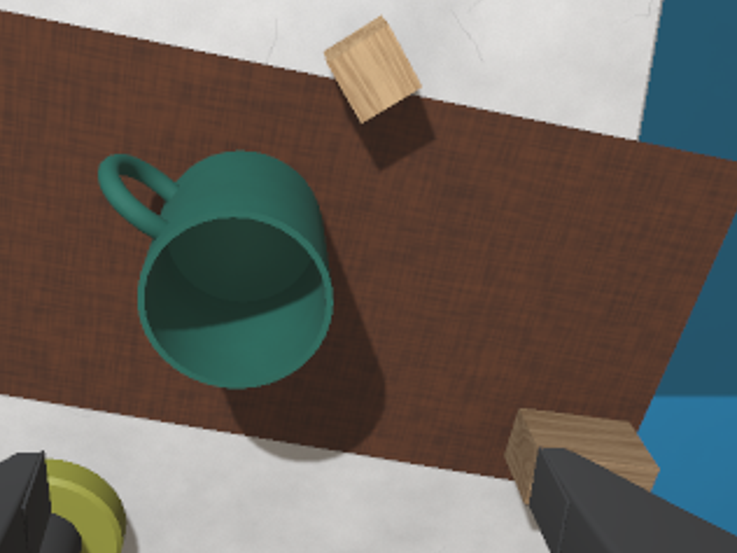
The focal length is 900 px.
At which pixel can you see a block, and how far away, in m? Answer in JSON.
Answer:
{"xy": [371, 68], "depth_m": 0.413}

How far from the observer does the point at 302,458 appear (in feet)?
1.742

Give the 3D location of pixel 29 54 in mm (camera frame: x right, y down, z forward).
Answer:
(-163, -106, 424)

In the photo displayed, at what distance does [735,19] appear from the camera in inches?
54.35

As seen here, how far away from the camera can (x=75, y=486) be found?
0.502m

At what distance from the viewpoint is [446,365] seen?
1.685ft

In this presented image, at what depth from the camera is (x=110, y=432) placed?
512 millimetres

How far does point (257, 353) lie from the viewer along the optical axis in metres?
0.426

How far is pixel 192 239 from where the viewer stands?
0.465 meters

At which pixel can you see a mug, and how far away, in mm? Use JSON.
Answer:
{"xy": [229, 269], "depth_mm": 474}

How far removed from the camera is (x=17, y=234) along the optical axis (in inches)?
18.05

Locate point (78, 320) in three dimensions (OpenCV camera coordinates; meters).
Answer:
(-0.159, 0.024, 0.481)
